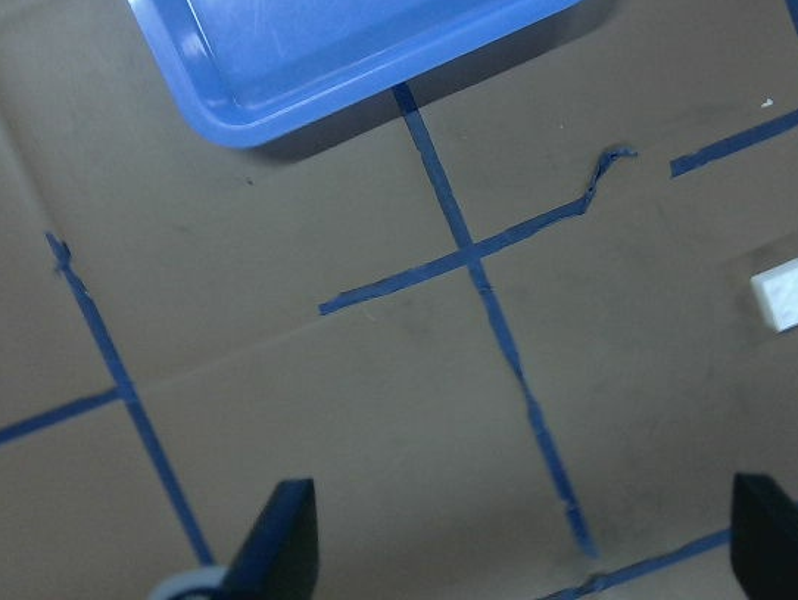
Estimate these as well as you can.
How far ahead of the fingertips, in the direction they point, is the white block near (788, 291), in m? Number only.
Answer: 0.252
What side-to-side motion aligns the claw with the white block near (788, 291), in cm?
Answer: right by 17.8
